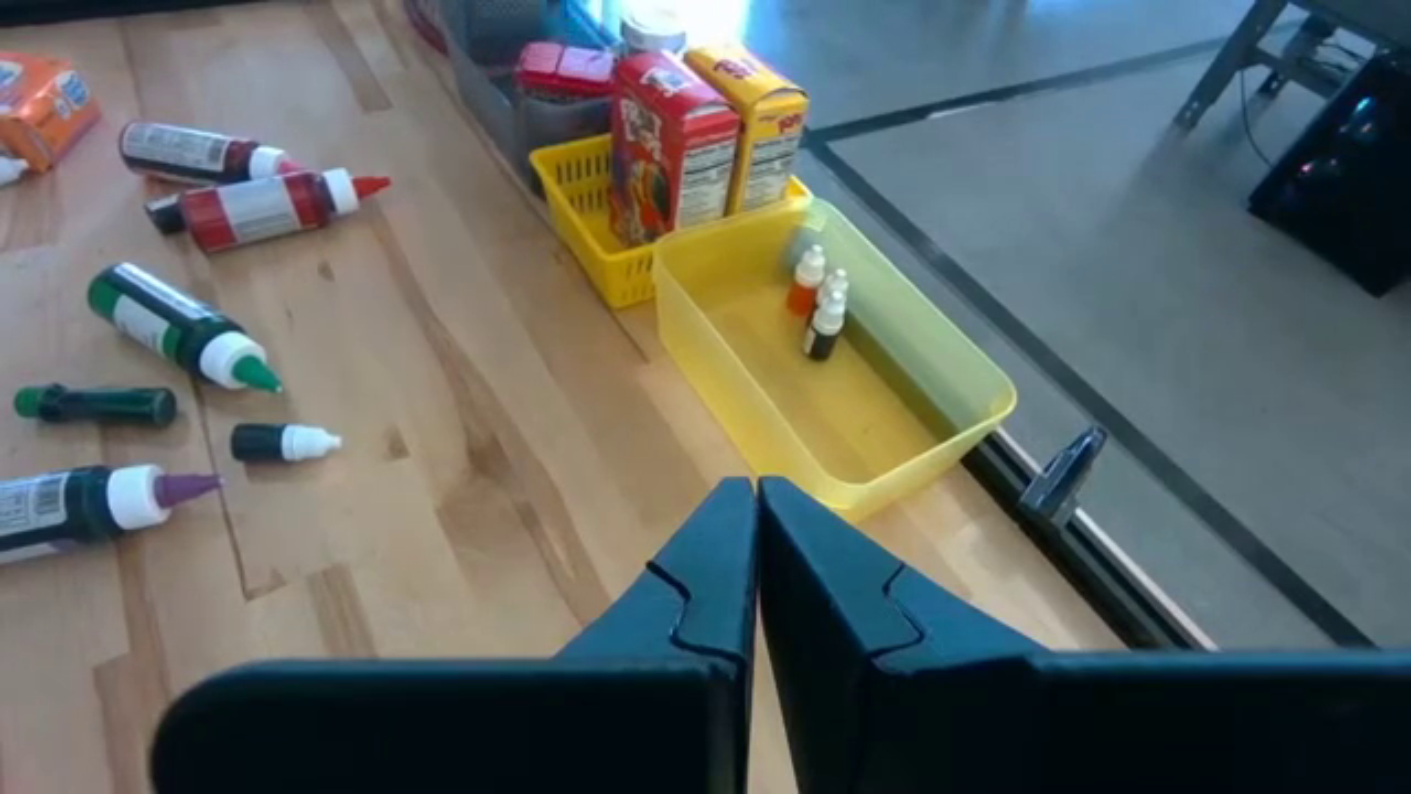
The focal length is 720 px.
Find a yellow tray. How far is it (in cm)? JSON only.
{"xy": [849, 384], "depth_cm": 43.7}
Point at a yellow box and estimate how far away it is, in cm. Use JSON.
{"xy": [748, 95], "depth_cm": 39.3}
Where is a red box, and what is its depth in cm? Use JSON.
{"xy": [666, 133], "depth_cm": 39.0}
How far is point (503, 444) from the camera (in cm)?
38.2
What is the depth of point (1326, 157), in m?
2.01
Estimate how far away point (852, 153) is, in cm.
212.1
